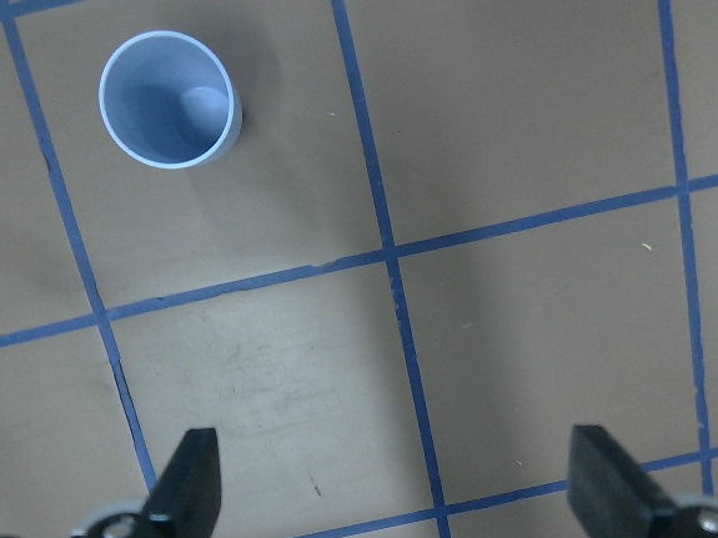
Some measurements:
How far in the gripper's pointing direction does the cup lie beyond the fingertips? Give it in m.
Answer:
Still 0.299 metres.
Where is the cup left-right relative to the gripper fingers, and how far? Give it in m.
Answer:
0.151 metres left, roughly.
